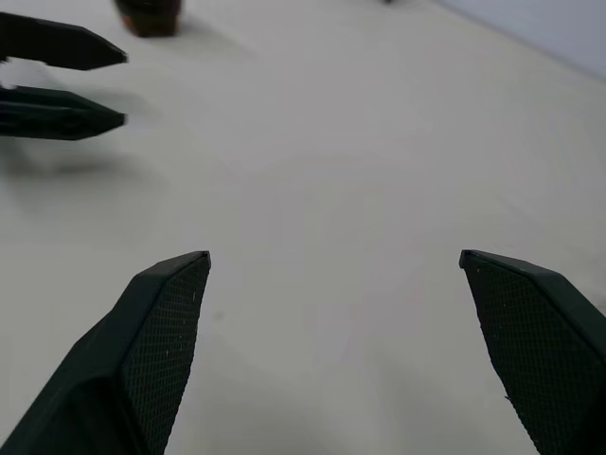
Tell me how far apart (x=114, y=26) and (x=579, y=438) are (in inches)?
18.27

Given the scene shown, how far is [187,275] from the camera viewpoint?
86mm

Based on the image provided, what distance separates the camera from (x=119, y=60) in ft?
0.825

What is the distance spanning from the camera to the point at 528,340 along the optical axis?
7.4 cm

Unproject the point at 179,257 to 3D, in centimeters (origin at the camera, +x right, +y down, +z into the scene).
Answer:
(-3.0, 0.7, 9.5)

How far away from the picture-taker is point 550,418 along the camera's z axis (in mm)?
67

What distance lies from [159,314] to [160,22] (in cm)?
38.5

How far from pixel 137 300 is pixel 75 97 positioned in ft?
0.619

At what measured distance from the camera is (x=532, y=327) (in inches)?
2.85

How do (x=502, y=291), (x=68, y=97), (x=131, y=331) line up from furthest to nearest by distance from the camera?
(x=68, y=97) > (x=502, y=291) > (x=131, y=331)

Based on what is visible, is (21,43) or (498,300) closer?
(498,300)

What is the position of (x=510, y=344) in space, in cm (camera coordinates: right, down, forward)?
(4.6, 2.5, 7.9)

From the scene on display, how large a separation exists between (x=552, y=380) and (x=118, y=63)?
0.286m

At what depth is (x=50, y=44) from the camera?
23.4 cm

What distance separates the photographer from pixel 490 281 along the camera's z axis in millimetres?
89

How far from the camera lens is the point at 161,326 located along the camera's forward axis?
7.0cm

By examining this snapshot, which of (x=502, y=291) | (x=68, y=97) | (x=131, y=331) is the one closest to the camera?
(x=131, y=331)

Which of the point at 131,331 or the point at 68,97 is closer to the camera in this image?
the point at 131,331

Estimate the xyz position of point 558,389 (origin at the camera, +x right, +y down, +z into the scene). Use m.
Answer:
(0.046, 0.029, 0.065)

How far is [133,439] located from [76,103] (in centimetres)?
20.0

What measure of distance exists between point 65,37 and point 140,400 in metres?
0.259

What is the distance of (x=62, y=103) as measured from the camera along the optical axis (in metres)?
0.200

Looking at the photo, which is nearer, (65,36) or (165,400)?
(165,400)
